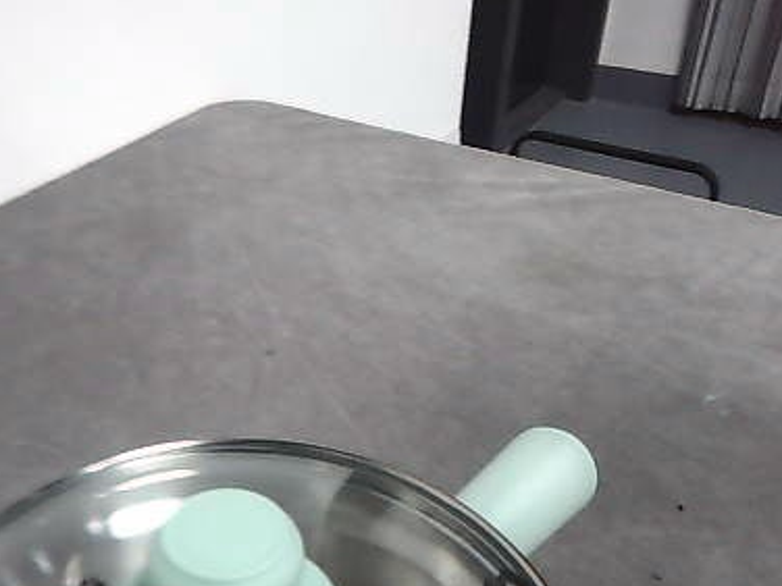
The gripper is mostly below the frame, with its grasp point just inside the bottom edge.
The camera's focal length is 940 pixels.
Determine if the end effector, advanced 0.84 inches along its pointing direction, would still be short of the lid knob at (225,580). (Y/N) Y
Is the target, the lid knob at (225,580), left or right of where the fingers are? left
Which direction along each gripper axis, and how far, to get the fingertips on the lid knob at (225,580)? left 0.5 inches, down 1.1 inches and forward 1.6 inches
